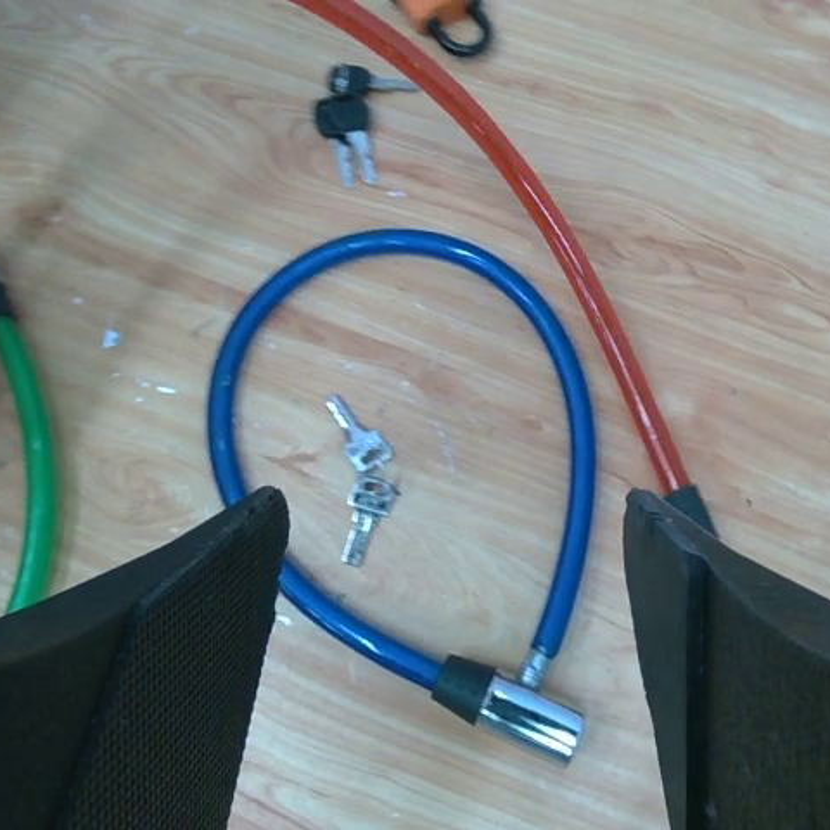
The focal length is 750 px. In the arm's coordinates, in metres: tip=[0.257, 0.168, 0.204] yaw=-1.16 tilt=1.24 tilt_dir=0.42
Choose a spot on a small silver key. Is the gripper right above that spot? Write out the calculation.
Small silver key: at (372, 497)
Spot straight below the gripper: (478, 612)
Error right in the picture: about -0.047 m
Error up in the picture: about 0.049 m
Picture right, in the arm's axes = (cos(yaw), sin(yaw)) = (cos(-1.16), sin(-1.16)) = (0.399, -0.917)
Picture up, in the arm's axes = (-sin(yaw), cos(yaw)) = (0.917, 0.399)
Move = error right * picture right + error up * picture up = -0.047 * (0.399, -0.917) + 0.049 * (0.917, 0.399) = (0.026, 0.063) m
New position = tip + move = (0.257, 0.168) + (0.026, 0.063) = (0.283, 0.231) m
Distance to move = sqrt(0.026^2 + 0.063^2) = 0.068 m
Lined up (within 0.02 m)? 0.068 >= 0.02, so no
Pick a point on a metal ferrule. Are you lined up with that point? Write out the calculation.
Metal ferrule: at (521, 713)
Spot straight below the gripper: (478, 612)
Error right in the picture: about 0.018 m
Error up in the picture: about -0.041 m
Picture right, in the arm's axes = (cos(yaw), sin(yaw)) = (cos(-1.16), sin(-1.16)) = (0.399, -0.917)
Picture up, in the arm's axes = (-sin(yaw), cos(yaw)) = (0.917, 0.399)
Move = error right * picture right + error up * picture up = 0.018 * (0.399, -0.917) + (-0.041) * (0.917, 0.399) = (-0.030, -0.033) m
New position = tip + move = (0.257, 0.168) + (-0.030, -0.033) = (0.227, 0.135) m
Distance to move = sqrt((-0.030)^2 + (-0.033)^2) = 0.045 m
Lined up (within 0.02 m)? 0.045 >= 0.02, so no
